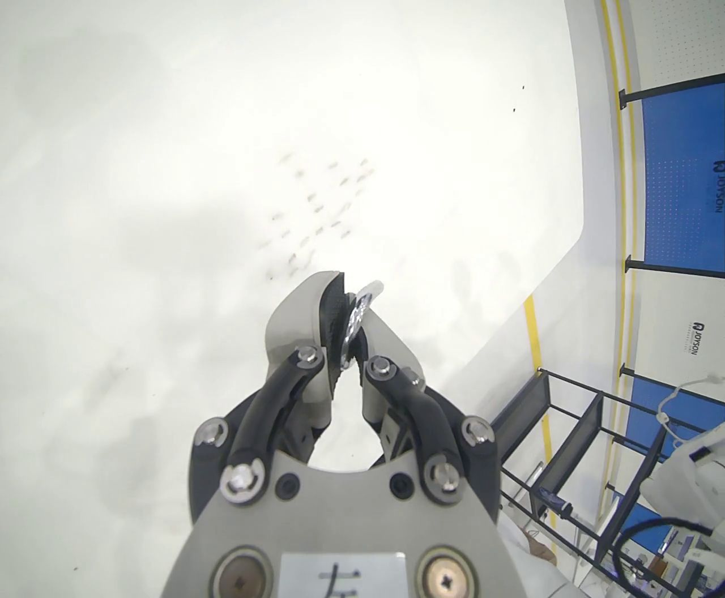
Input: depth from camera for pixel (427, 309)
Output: 298mm
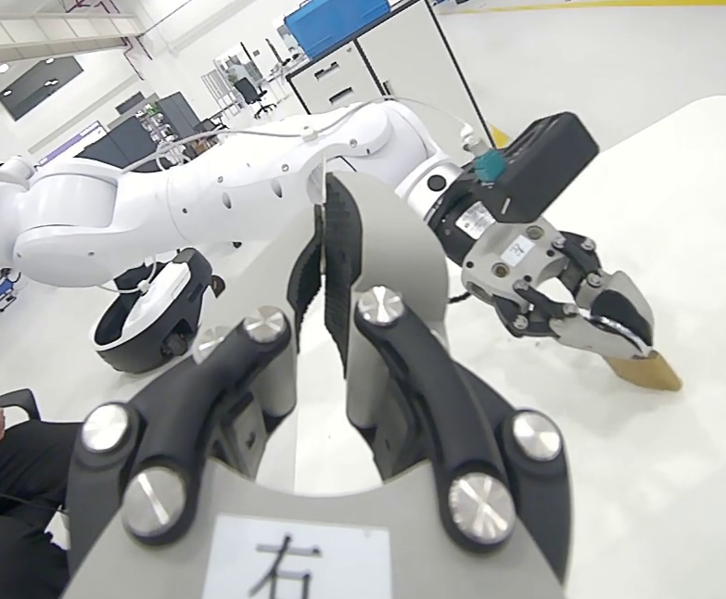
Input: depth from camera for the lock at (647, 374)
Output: 327mm
